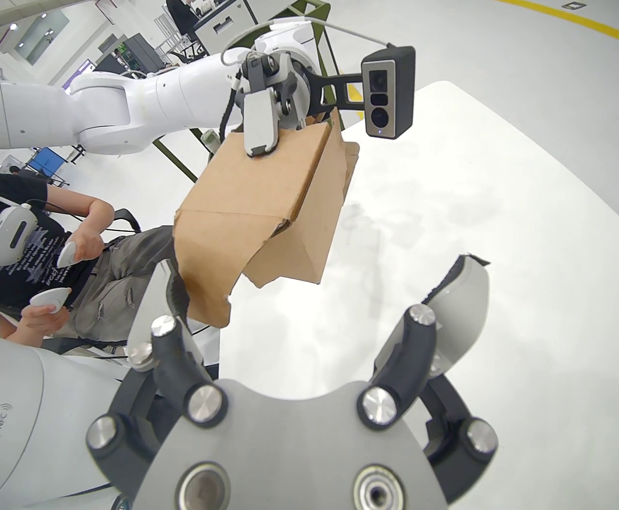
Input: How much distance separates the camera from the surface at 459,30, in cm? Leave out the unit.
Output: 131.0
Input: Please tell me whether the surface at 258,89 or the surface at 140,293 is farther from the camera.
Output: surface at 140,293
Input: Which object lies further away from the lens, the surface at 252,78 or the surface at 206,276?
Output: surface at 252,78
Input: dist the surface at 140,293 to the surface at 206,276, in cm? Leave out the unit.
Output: 71.1
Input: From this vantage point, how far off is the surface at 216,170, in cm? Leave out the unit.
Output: 15.2
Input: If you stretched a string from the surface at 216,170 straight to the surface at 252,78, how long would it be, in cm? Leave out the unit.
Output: 7.7
